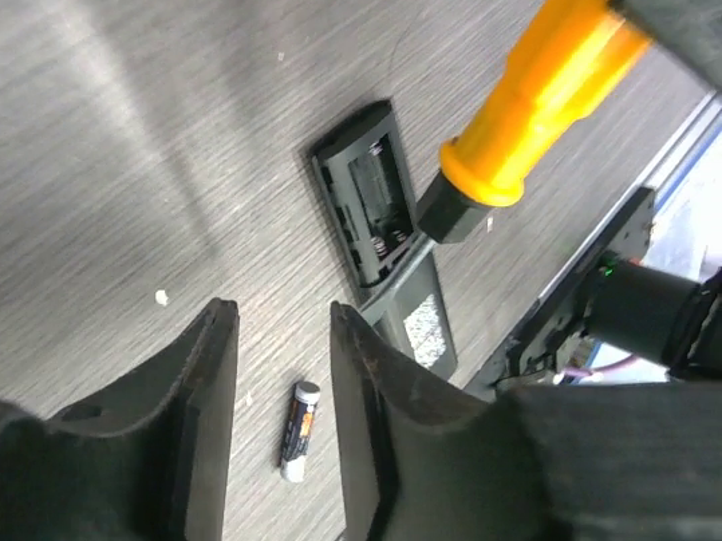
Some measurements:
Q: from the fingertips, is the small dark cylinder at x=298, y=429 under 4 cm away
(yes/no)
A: no
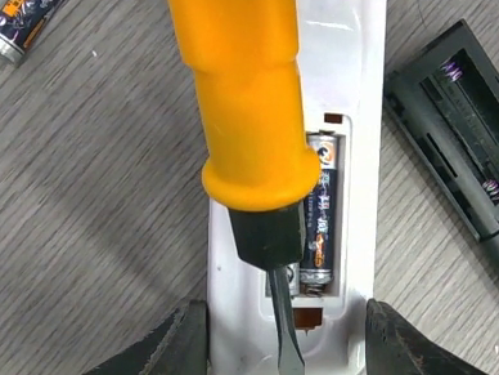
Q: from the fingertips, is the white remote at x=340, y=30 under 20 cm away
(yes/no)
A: yes
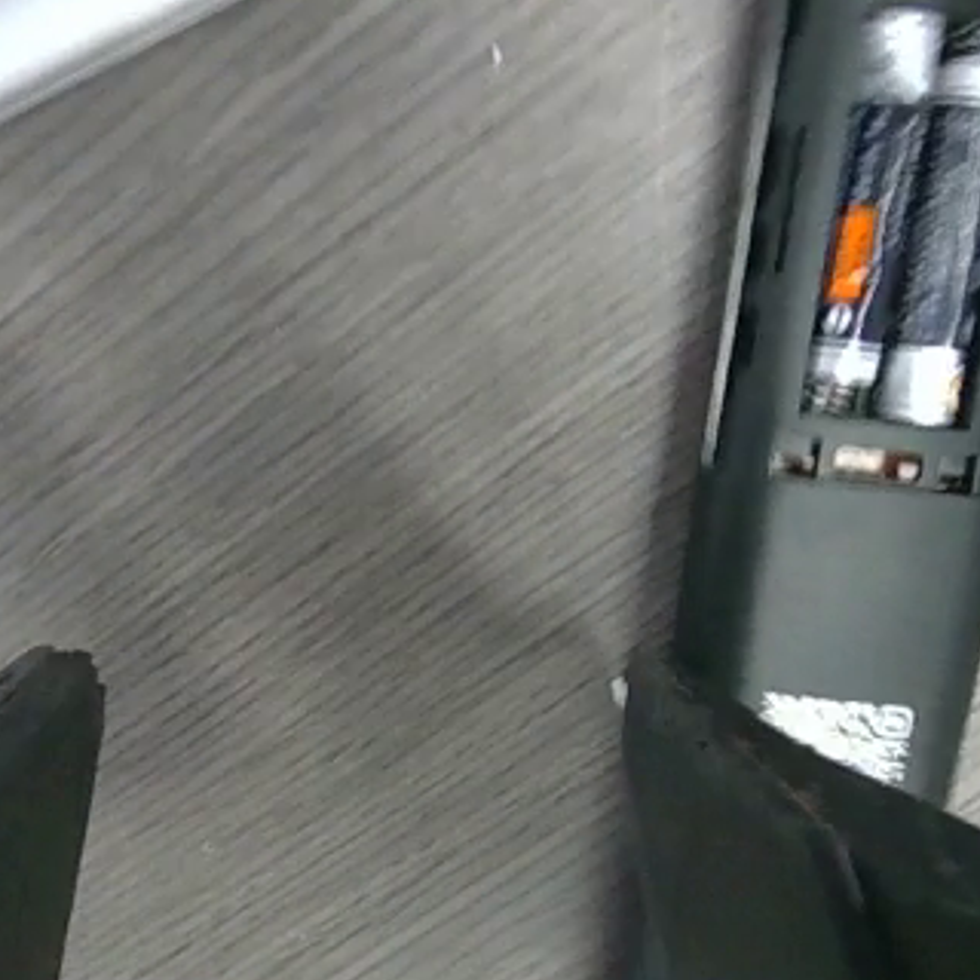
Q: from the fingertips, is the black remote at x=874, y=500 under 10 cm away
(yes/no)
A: yes
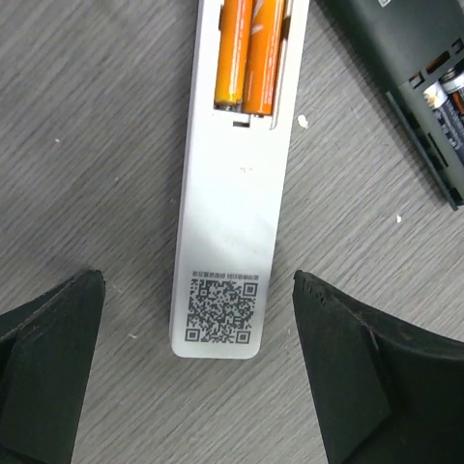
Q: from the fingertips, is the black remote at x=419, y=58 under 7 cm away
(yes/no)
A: no
